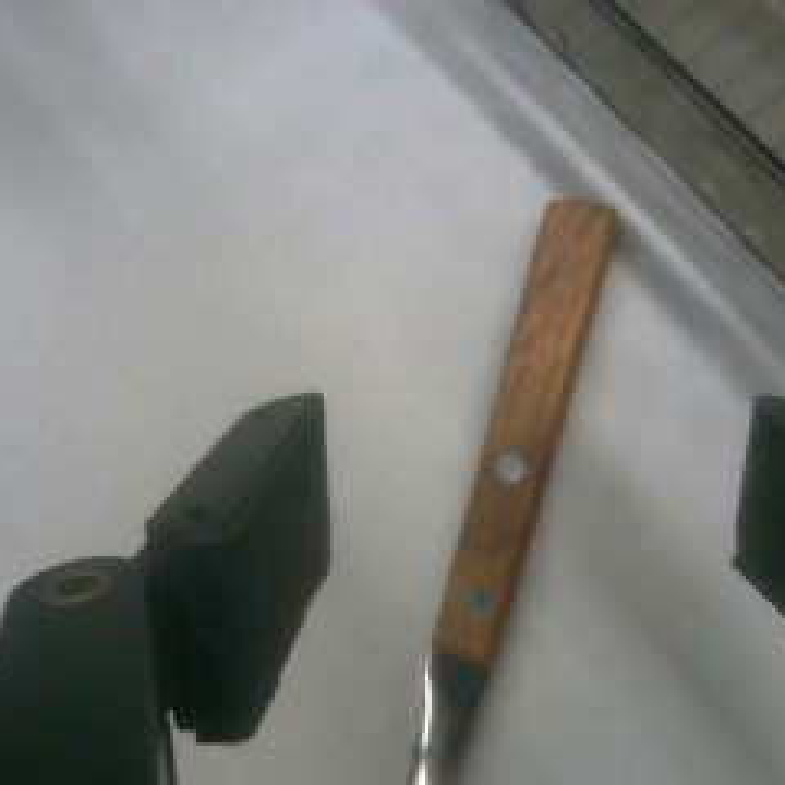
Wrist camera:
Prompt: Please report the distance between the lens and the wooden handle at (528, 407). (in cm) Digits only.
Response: 14.5

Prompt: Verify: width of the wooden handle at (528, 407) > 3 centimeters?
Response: No.

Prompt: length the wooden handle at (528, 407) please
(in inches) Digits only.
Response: 3.8

